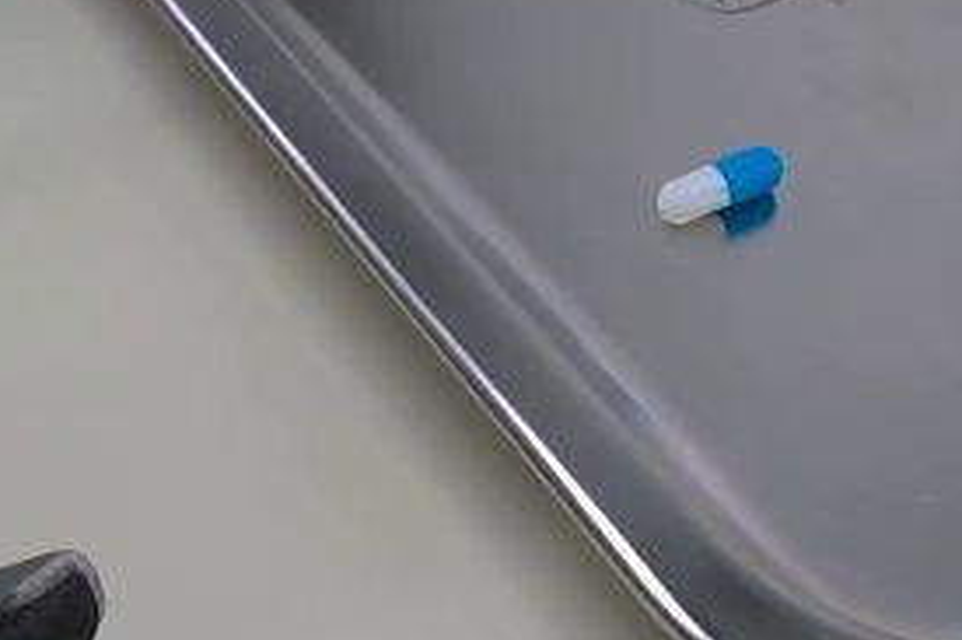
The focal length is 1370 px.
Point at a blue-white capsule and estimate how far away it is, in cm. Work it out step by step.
Pixel: (739, 176)
Opposite edges: (657, 207), (782, 161)
Apparent size = √((782 − 657)² + (207 − 161)²) = 133 px
True size ≈ 2.0 cm
Distance = focal length × true size / apparent size = 1370 × 2.0 / 133 = 20.6 cm
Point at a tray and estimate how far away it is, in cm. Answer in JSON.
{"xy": [477, 92], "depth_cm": 23.4}
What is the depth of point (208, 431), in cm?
19.6
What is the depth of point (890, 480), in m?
0.18
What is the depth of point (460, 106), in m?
0.23
